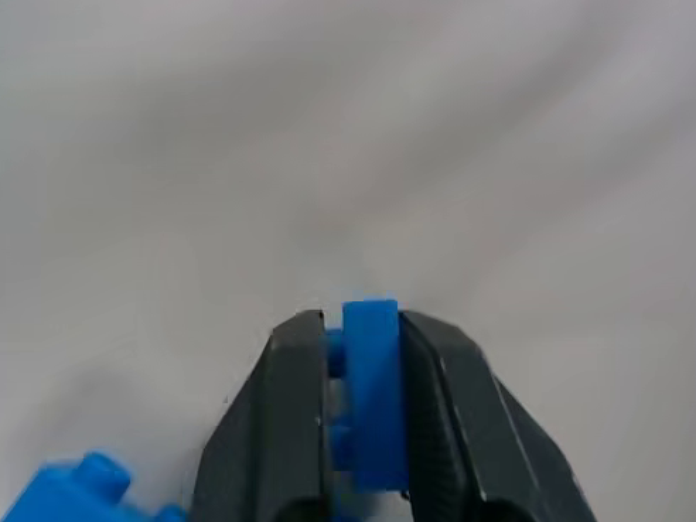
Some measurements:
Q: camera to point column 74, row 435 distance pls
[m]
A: 0.100 m.
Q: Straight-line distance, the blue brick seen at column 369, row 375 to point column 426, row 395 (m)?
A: 0.016 m.
